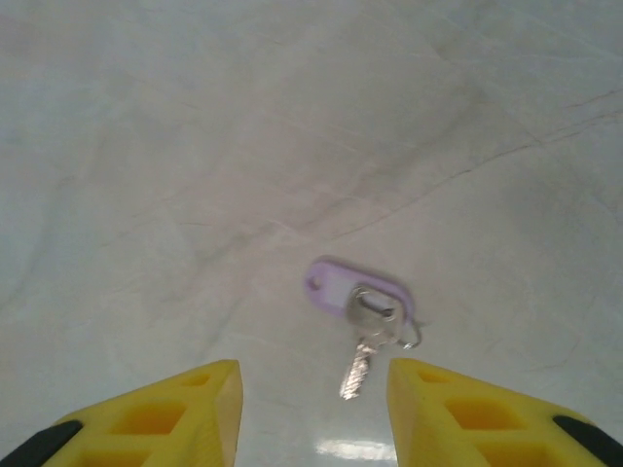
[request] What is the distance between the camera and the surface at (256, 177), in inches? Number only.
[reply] 7.2
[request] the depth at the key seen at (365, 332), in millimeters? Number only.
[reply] 158
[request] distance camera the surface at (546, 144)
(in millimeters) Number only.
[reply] 122
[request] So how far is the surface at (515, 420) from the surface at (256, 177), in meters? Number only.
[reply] 0.145
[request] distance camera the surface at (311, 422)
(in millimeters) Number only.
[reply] 177
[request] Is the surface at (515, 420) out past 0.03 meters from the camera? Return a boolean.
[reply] True
